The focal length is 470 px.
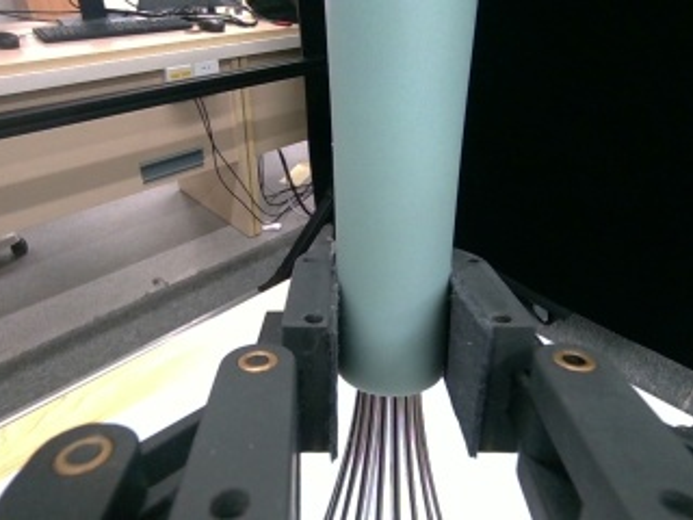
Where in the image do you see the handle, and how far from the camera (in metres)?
(397, 185), 0.082 metres

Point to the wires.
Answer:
(382, 464)

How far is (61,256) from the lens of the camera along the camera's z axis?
1.74m

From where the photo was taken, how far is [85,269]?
168.3 cm

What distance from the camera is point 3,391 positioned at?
4.087 ft

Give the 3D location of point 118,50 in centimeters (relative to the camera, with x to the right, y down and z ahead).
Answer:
(-63.1, -57.7, 127.8)

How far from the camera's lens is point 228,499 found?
0.159ft

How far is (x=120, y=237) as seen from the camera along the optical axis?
6.115ft

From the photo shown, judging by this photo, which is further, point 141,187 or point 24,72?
point 141,187

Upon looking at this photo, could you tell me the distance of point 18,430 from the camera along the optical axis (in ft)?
1.48

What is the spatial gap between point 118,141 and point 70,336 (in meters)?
0.61

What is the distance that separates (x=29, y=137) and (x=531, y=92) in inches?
48.64

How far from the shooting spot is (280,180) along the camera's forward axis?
2.03 m

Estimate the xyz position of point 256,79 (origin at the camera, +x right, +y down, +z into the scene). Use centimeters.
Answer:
(-23.5, -47.1, 121.9)

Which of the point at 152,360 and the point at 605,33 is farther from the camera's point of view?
the point at 605,33

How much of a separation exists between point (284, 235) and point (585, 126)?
1.25 meters

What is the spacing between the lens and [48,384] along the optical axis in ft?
4.17

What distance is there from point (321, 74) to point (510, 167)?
651 millimetres
